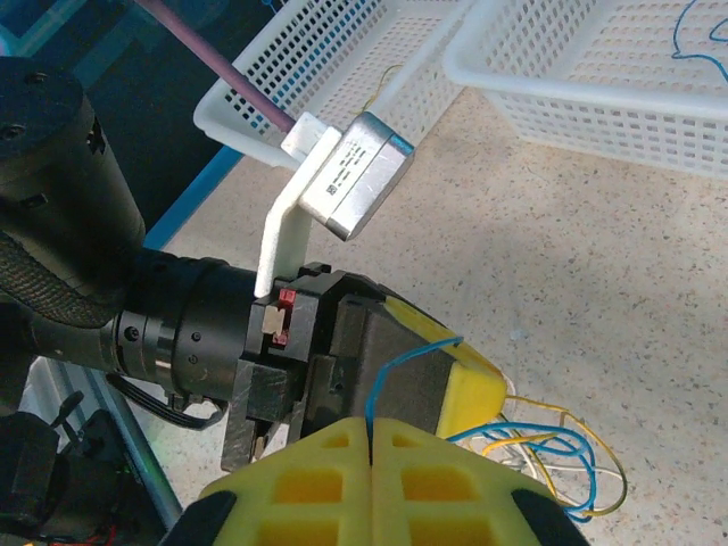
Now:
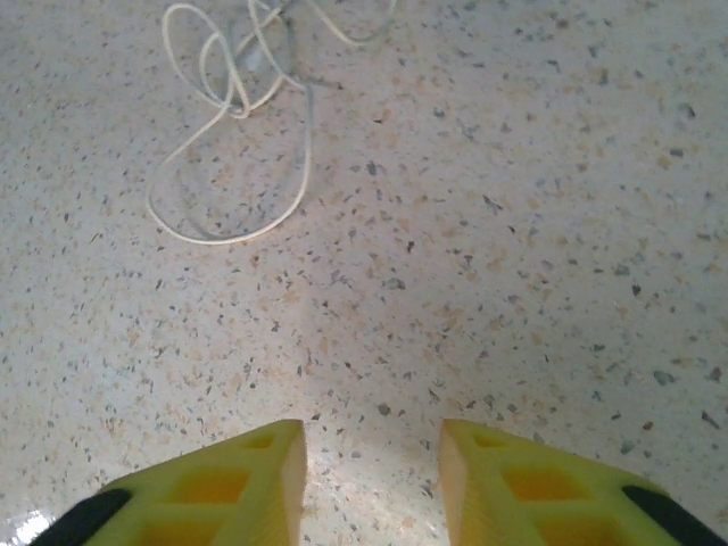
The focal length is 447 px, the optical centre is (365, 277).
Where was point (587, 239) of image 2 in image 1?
[701, 500]
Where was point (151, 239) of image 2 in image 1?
hidden
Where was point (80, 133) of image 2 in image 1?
hidden
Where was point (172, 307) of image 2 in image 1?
hidden
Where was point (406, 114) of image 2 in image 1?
[605, 399]
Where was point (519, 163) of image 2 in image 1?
[666, 448]
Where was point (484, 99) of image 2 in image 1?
[650, 408]
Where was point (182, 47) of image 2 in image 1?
[468, 308]
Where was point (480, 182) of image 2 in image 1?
[644, 450]
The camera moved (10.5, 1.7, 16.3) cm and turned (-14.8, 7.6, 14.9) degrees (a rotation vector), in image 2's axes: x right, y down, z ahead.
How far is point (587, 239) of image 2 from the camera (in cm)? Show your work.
Same point in image 1: (701, 500)
Lens distortion: small
With the camera's turn undone = (701, 500) rotated by (14.8, -7.6, -14.9) degrees = (624, 288)
Disparity in y = 288 - 239 = 49 px
Pixels from centre = 288 - 277 = 11 px
Depth = (focal length * move down - pixels from centre * move ahead) / disparity = (447 * 1.7 - 11 * 16.3) / 49 = (759.9 - 179.3) / 49 = 580.6 / 49 = 11.8 cm
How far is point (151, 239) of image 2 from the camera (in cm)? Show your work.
Same point in image 1: hidden, so can't triangulate
Estimated depth: about 17.9 cm
